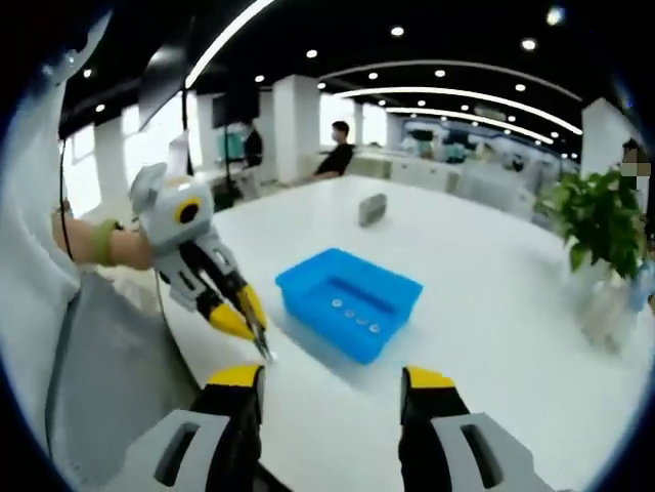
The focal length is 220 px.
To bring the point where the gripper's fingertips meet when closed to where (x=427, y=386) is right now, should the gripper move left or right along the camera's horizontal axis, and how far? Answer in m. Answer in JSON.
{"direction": "right", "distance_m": 0.036}

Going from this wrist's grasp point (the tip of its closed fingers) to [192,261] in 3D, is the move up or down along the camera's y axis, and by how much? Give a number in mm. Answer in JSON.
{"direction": "up", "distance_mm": 63}

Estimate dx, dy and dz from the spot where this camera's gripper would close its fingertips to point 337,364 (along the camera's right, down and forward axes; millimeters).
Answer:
(4, 57, 109)

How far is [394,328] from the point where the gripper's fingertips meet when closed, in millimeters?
111

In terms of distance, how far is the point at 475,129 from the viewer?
3.638 meters

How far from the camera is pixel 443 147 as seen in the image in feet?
13.914

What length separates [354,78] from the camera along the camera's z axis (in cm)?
351.4

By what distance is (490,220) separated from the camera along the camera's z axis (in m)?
0.653

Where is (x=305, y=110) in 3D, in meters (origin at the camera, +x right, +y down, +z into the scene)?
(-0.470, -2.877, 3.347)

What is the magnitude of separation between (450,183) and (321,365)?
110.54 inches

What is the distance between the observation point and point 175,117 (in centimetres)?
254.6

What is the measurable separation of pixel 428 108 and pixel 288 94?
370.0 centimetres

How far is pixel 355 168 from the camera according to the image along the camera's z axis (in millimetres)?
3356

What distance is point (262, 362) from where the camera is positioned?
0.235 meters

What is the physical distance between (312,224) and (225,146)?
154.1 centimetres

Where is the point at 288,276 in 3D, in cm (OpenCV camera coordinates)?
(-6.0, 1.9, 30.6)

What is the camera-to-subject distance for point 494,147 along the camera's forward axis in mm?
3397

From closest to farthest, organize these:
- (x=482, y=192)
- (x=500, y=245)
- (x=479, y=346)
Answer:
1. (x=479, y=346)
2. (x=500, y=245)
3. (x=482, y=192)

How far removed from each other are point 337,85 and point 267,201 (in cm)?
483.6

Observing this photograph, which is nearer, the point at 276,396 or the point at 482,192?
the point at 276,396

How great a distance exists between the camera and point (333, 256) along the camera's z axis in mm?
359

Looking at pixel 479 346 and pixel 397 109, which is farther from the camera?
pixel 397 109

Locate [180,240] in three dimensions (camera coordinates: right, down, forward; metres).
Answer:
(-0.154, -0.023, 0.185)

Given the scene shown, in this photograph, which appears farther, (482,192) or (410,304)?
(482,192)

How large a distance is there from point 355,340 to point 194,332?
235 millimetres

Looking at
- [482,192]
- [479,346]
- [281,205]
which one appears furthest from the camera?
[482,192]

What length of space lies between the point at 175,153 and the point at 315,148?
12.364 feet
